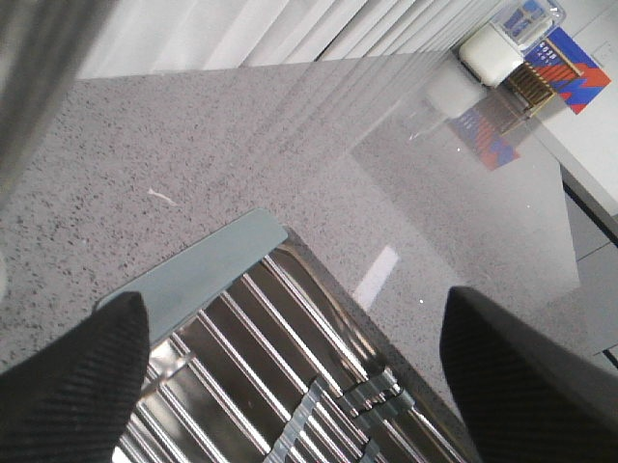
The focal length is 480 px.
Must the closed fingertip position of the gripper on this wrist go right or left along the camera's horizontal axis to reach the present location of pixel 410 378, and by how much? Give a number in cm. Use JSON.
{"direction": "right", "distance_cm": 9.9}

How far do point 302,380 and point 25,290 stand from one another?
24.5 cm

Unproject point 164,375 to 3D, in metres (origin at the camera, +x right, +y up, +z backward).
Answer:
(-0.097, -0.117, -0.343)

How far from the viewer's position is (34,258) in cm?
25.7

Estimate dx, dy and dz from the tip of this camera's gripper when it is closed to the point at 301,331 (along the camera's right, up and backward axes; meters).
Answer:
(0.003, -0.075, -0.302)

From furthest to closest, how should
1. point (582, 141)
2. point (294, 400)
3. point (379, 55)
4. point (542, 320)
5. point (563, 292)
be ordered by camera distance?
point (582, 141) → point (379, 55) → point (563, 292) → point (542, 320) → point (294, 400)

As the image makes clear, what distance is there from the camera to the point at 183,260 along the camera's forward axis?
12.63 inches

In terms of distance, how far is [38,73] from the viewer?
9.4cm

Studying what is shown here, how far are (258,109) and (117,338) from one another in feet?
1.511

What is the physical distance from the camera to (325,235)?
0.471 m

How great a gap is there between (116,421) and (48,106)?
0.262 feet

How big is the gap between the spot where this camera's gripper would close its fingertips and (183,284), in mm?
204

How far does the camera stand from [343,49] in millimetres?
802

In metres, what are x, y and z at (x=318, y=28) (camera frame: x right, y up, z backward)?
(0.026, 0.246, -0.624)

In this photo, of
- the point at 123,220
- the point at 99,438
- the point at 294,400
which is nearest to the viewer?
the point at 99,438

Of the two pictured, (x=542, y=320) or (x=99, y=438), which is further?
(x=542, y=320)

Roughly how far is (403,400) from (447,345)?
30.7 cm

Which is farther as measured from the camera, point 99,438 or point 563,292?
point 563,292

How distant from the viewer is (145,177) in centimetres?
35.1

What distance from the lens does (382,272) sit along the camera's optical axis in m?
0.500

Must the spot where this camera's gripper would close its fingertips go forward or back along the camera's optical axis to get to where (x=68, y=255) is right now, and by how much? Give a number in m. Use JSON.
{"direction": "forward", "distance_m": 0.151}

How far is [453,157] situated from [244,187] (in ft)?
1.924

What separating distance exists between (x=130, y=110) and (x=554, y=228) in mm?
979

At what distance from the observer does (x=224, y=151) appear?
439 mm

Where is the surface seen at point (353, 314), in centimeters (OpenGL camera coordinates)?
(5.0, -9.1, -42.6)

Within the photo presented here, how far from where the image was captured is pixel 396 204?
620 mm
